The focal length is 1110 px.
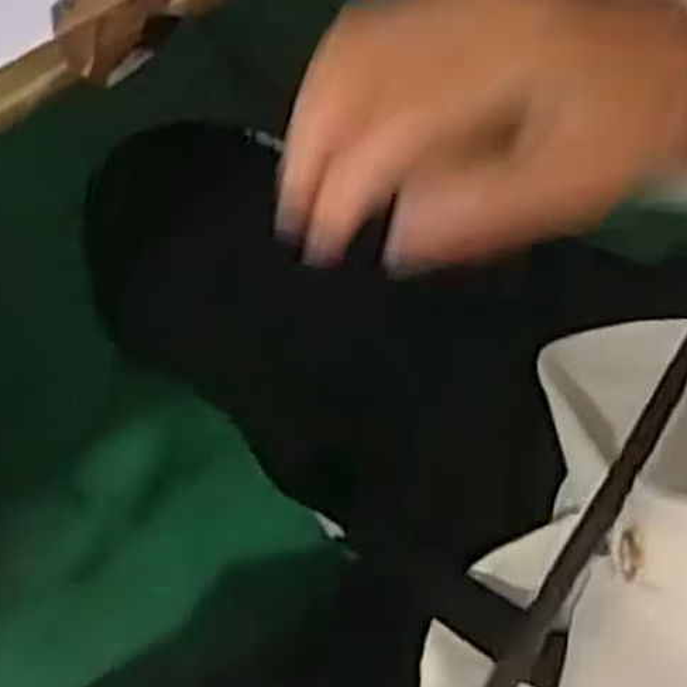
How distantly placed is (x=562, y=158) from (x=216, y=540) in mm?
896

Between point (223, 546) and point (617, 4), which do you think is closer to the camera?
point (617, 4)

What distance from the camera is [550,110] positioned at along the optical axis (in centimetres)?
31.7

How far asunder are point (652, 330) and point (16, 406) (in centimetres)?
79.2

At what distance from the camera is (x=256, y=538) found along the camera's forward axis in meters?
1.167

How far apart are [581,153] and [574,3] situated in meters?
0.054

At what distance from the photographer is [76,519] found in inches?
44.73

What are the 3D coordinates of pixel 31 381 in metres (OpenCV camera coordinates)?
(-0.333, 0.041, 1.174)

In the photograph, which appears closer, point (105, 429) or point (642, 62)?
point (642, 62)

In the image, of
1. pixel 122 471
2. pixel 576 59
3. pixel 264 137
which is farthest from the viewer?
pixel 122 471

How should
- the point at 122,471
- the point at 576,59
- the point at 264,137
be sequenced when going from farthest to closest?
the point at 122,471 → the point at 264,137 → the point at 576,59

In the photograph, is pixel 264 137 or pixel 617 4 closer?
pixel 617 4

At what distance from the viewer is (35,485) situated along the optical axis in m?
1.171

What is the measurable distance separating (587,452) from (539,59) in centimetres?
22.4

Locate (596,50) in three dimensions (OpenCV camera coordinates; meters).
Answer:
(0.072, -0.085, 0.325)

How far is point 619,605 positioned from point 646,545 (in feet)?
0.063

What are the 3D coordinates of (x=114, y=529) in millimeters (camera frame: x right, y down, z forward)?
(-234, 188, 1143)

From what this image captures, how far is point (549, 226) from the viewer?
33.3cm

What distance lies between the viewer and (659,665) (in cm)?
31.2

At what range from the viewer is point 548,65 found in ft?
1.041

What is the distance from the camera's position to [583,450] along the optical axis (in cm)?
49.9

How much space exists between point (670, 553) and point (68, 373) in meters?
0.947

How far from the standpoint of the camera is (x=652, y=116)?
0.324 meters
